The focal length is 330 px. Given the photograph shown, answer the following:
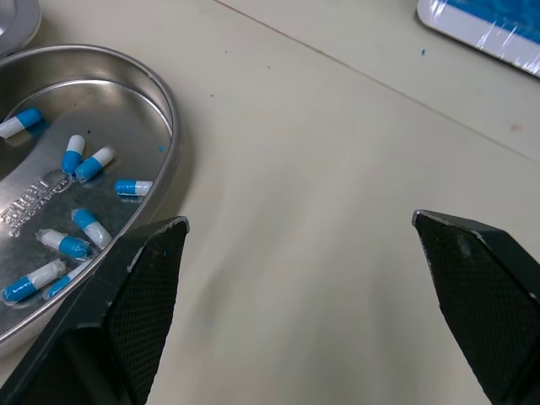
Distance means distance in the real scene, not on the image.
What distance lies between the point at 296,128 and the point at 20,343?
16.6 centimetres

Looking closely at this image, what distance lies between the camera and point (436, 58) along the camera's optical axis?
0.257 metres

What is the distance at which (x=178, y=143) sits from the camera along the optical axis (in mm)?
161

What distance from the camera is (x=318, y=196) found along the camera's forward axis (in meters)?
0.180

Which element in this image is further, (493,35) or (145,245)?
(493,35)

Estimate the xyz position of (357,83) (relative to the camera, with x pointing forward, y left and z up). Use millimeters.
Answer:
(229, -60, 83)

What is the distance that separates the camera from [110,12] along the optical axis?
0.735 feet

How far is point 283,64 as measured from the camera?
22.6cm

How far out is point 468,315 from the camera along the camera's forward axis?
75 millimetres

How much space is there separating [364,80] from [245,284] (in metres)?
0.167

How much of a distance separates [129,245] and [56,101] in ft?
0.520

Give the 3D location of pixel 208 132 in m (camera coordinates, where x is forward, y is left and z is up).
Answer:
(0.189, 0.036, 0.041)

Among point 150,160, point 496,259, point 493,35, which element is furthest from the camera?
point 493,35

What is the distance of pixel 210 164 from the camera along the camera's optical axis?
0.589 ft

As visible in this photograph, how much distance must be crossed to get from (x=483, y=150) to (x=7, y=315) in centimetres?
27.7

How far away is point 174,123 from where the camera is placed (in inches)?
6.45

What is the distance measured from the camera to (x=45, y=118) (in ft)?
0.592

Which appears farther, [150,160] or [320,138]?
[320,138]

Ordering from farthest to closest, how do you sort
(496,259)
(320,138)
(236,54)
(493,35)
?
(493,35) → (236,54) → (320,138) → (496,259)

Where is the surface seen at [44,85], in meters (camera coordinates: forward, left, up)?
(0.183, 0.128, 0.066)

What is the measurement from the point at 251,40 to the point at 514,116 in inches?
7.94

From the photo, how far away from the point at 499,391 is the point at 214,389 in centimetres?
9.9

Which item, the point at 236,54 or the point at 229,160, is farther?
the point at 236,54
